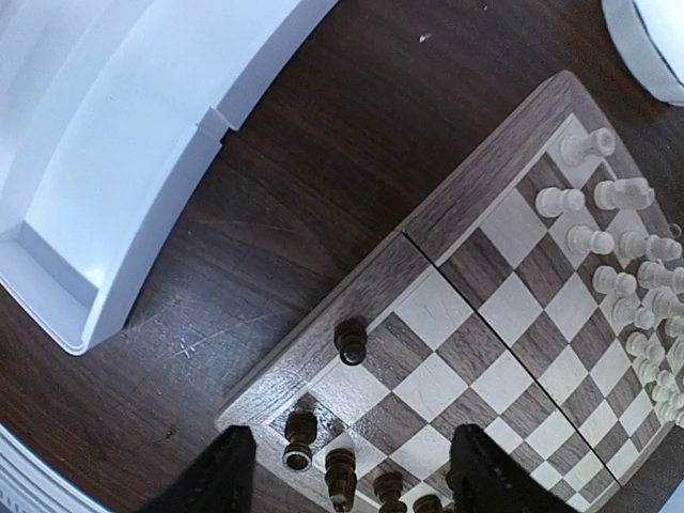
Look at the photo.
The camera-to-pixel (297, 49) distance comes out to 7 inches.
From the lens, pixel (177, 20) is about 7 inches away.
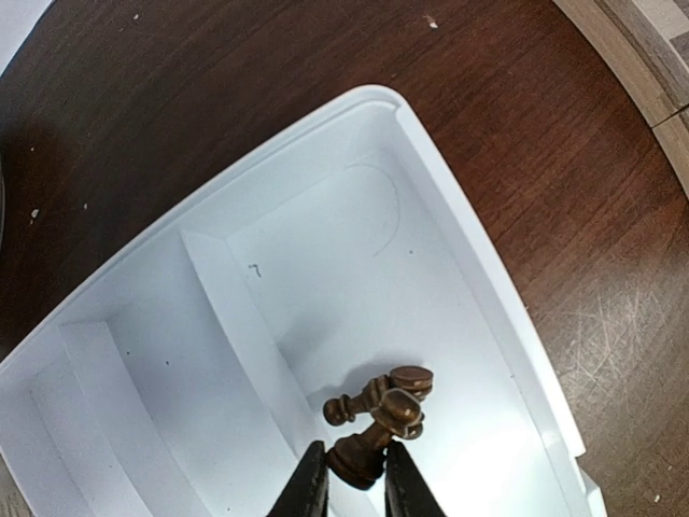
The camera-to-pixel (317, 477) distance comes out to 3 inches.
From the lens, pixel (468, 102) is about 5 inches away.
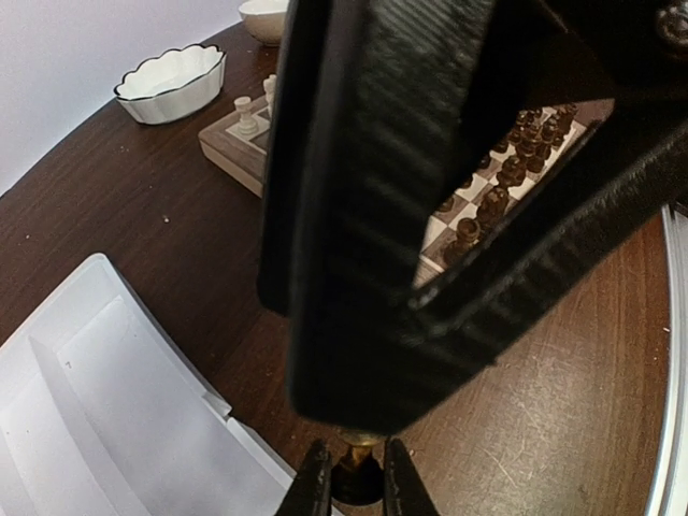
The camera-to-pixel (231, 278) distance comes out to 9 inches.
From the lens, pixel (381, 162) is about 1 inch away.
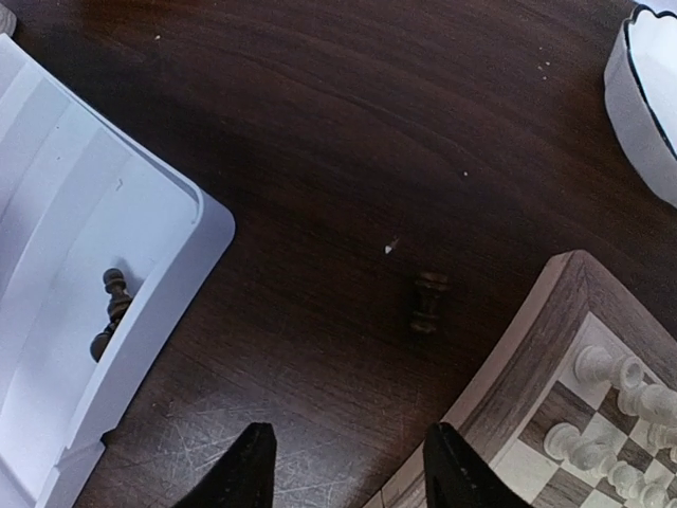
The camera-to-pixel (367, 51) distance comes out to 7 inches.
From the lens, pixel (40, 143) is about 7 inches away.
